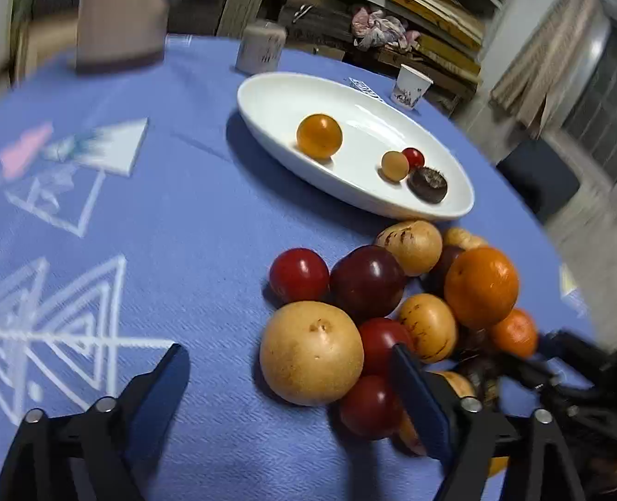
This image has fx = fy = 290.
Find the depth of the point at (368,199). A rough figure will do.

~7 inches

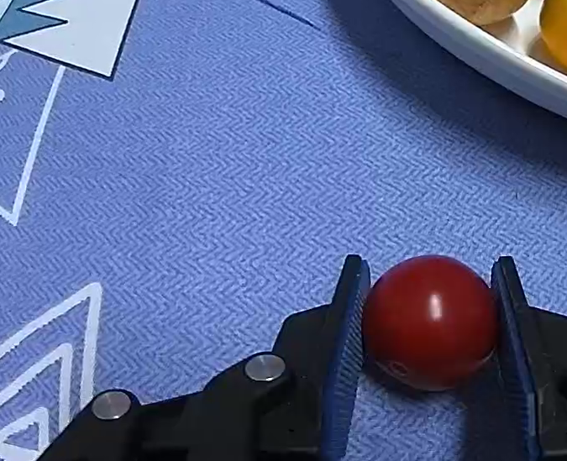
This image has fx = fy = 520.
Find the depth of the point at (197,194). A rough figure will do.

~6 inches

